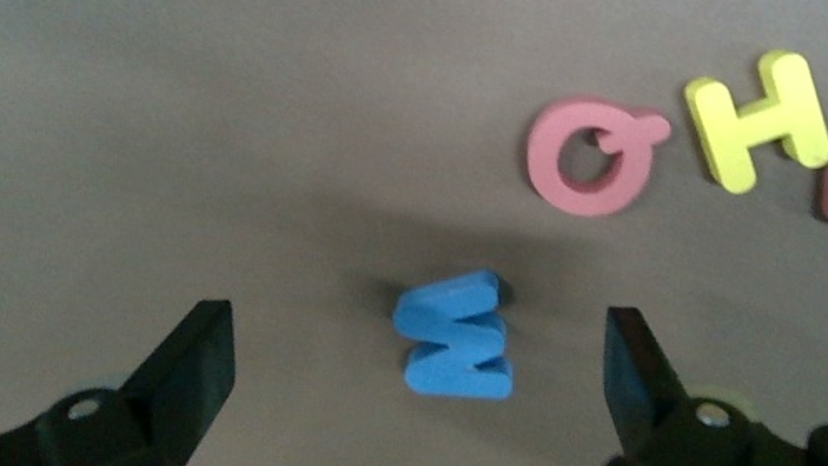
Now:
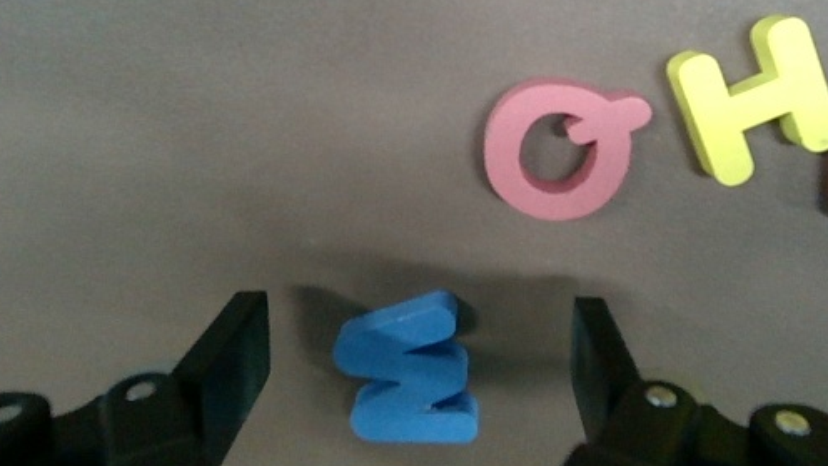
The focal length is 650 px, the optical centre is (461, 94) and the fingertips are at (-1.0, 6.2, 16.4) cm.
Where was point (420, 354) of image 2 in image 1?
[466, 323]
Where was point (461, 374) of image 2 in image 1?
[500, 342]
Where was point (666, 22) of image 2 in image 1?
[685, 51]
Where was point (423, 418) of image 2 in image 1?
[466, 376]
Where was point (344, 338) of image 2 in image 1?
[401, 306]
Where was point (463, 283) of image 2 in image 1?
[504, 263]
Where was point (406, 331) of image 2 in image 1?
[454, 304]
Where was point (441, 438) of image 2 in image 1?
[482, 393]
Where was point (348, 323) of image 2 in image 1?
[404, 294]
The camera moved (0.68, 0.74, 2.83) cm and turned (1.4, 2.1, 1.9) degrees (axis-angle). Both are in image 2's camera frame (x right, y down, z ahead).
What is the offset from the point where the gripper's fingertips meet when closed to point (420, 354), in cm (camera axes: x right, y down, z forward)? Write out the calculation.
In image 1: (466, 323)
Lens distortion: small
With the camera's turn undone = (466, 323) rotated by (-1.4, -2.1, -1.9) degrees = (450, 341)
Disparity in x = 450 - 420 = 30 px
Pixels from centre = 450 - 461 = -11 px
Depth = (focal length × move right - pixels from centre × move ahead) / disparity = (650 × 0.68 - (-11) × 2.83) / 30 = (442 - (-31.13)) / 30 = 473.13 / 30 = 15.8 cm
Right of the camera = (x - centre x) × depth / focal length = (420 - 461) × 15.8 / 650 = -1.0 cm
Down from the camera = (y - centre y) × depth / focal length = (354 - 94) × 15.8 / 650 = 6.3 cm
Offset = (right, down, depth) - fingertips = (-1.0, 6.3, 15.8) - (-1.0, 6.2, 16.4) = (0.0, 0.1, -0.6) cm
Would closing now pinch that exact spot? yes
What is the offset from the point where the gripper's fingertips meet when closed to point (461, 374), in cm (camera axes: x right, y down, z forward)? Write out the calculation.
In image 1: (500, 342)
Lens distortion: small
With the camera's turn undone = (500, 342) rotated by (-1.4, -2.1, -1.9) degrees = (485, 359)
Disparity in x = 485 - 461 = 24 px
Pixels from centre = 485 - 461 = 24 px
Depth = (focal length × move right - pixels from centre × move ahead) / disparity = (650 × 0.68 - 24 × 2.83) / 24 = (442 - 67.92) / 24 = 374.08 / 24 = 15.6 cm
Right of the camera = (x - centre x) × depth / focal length = (461 - 461) × 15.6 / 650 = 0.0 cm
Down from the camera = (y - centre y) × depth / focal length = (374 - 94) × 15.6 / 650 = 6.7 cm
Offset = (right, down, depth) - fingertips = (0.0, 6.7, 15.6) - (-1.0, 6.2, 16.4) = (1.0, 0.5, -0.8) cm
Would closing now pinch that exact spot? yes
